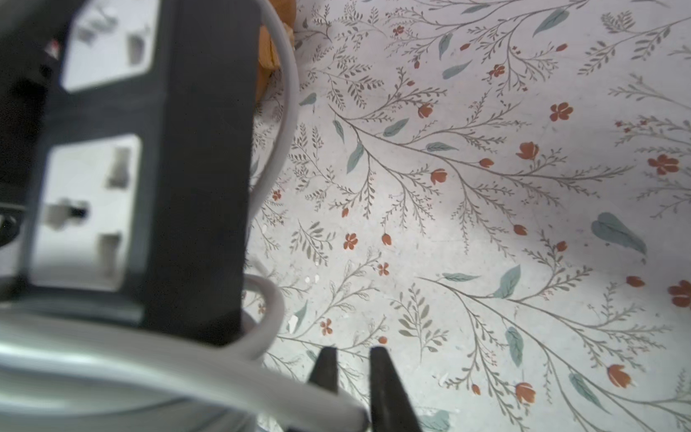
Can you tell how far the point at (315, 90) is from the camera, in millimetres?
390 millimetres
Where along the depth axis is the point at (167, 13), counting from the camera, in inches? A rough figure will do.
3 inches
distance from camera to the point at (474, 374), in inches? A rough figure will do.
8 inches
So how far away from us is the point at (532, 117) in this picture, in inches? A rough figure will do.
9 inches
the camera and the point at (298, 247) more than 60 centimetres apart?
Nope
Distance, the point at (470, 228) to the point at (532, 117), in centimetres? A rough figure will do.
11 centimetres
